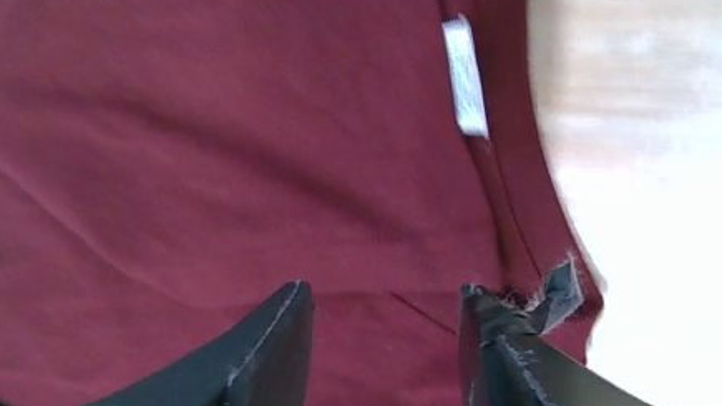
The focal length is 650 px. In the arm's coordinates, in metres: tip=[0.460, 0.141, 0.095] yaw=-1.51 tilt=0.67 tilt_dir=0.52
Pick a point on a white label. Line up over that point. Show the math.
White label: pixel (467, 75)
Where the gripper would land: (462, 208)
Offset right in the picture ≈ 0.001 m
Offset up in the picture ≈ 0.044 m
Picture right, in the arm's axes = (cos(yaw), sin(yaw)) = (cos(-1.51), sin(-1.51)) = (0.061, -0.998)
Picture up, in the arm's axes = (-sin(yaw), cos(yaw)) = (0.998, 0.061)
Move = offset right × picture right + offset up × picture up = 0.001 × (0.061, -0.998) + 0.044 × (0.998, 0.061) = (0.044, 0.002) m
Goal = tip + move = (0.460, 0.141) + (0.044, 0.002) = (0.504, 0.143) m
Distance to move = √(0.044² + 0.002²) = 0.044 m
Lined up before the move (within 0.02 m)? 0.044 ≥ 0.02, so no
